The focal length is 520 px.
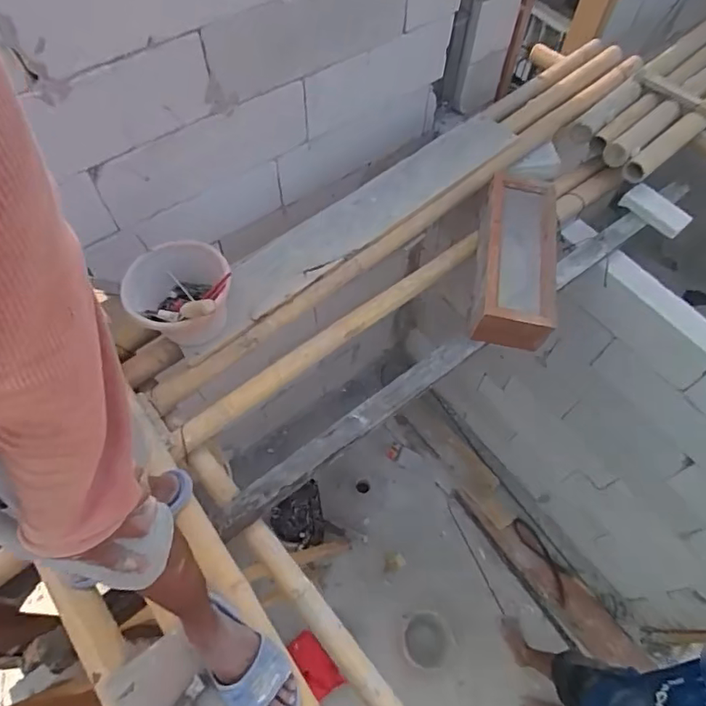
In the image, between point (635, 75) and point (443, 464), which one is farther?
point (443, 464)

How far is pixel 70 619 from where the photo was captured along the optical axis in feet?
2.970

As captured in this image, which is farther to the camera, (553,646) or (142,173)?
(553,646)

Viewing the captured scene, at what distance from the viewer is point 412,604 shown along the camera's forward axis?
8.211ft

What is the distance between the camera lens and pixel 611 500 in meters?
2.035

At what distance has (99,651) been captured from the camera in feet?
2.959

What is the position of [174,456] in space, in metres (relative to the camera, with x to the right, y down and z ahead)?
(-0.396, 0.230, 1.147)

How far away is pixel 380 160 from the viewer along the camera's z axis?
1714mm

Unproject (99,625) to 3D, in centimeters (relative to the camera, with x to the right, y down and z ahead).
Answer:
(-45.2, 48.6, 92.1)

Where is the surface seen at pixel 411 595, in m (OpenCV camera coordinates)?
(0.290, 1.202, 2.564)

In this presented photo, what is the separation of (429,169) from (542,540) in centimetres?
182.4

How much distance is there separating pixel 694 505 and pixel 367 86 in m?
1.661

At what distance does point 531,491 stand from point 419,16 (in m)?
2.074

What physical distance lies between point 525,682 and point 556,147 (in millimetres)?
2186

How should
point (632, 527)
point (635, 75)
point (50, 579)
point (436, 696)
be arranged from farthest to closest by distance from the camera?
1. point (436, 696)
2. point (632, 527)
3. point (635, 75)
4. point (50, 579)

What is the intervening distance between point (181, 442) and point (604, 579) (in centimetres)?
211.8

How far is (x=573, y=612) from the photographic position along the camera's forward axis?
2.462m

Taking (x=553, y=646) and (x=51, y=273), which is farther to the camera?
(x=553, y=646)

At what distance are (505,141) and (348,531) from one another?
74.26 inches

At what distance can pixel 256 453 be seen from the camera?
2.641 meters

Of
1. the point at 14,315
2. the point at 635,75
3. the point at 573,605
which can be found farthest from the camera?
the point at 573,605

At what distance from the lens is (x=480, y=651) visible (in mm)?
2423

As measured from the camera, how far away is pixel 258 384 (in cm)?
125.7
